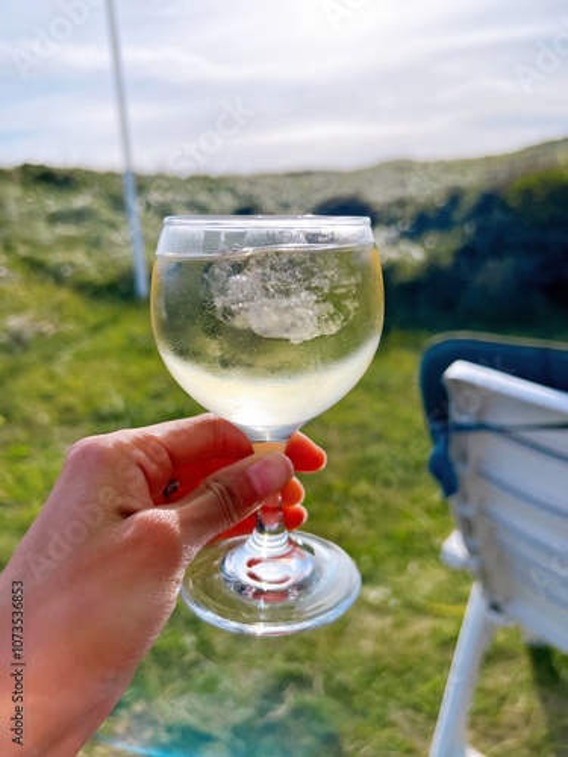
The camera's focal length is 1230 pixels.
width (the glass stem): 1.0 cm
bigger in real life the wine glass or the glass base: the wine glass
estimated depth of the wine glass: 44.5 cm
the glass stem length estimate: 4.6 cm
